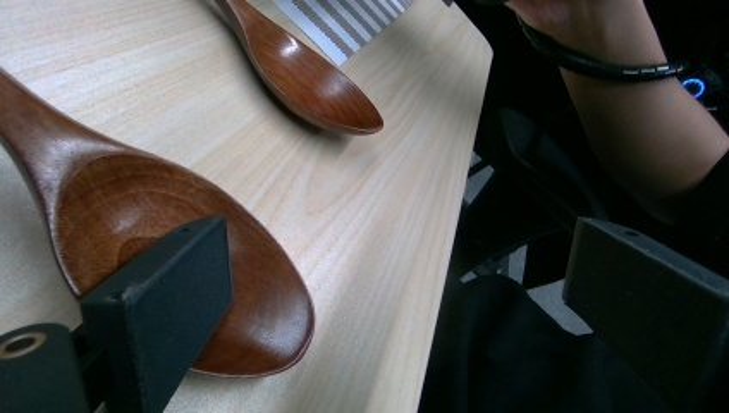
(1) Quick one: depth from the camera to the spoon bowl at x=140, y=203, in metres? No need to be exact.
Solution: 0.08 metres.
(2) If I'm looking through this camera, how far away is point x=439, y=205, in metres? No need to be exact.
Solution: 0.19 metres.
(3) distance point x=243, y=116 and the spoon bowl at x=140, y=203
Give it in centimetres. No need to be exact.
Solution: 7 centimetres.
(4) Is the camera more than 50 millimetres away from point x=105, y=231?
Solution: Yes.
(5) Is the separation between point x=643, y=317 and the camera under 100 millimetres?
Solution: Yes.
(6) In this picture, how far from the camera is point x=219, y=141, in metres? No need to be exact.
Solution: 0.13 metres.
